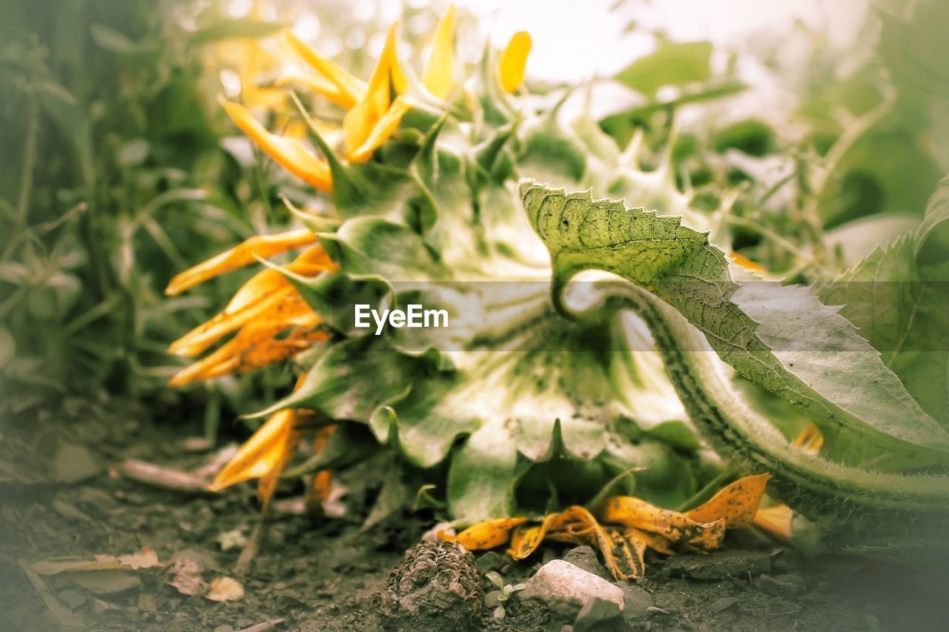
What is the maximum extent of the small stone seen at 569,588 (mm)? Use a full sentence.
Answer:
The overall length of the small stone seen at 569,588 works out to 32 mm.
What's the z-distance of the orange-tinted petal seen at 255,349 from the camera (mm)? Use a full sentence.
Answer:
In this image, the depth of the orange-tinted petal seen at 255,349 is roughly 502 mm.
For my depth test, please say which of the wilted yellow petal seen at 255,303 and the small stone seen at 569,588 is the farther object. Use a full sentence.
Answer:
Of the wilted yellow petal seen at 255,303 and the small stone seen at 569,588, the one sitting further away is the wilted yellow petal.
Grasp planning: width of the wilted yellow petal seen at 255,303 (mm)? Use a full sentence.
Answer:
The real width of the wilted yellow petal seen at 255,303 is roughly 24 mm.
How far should the jaws open to grab the orange-tinted petal seen at 255,349 (mm)? Use a full sentence.
Answer:
The estimated width of the orange-tinted petal seen at 255,349 is 17 mm.
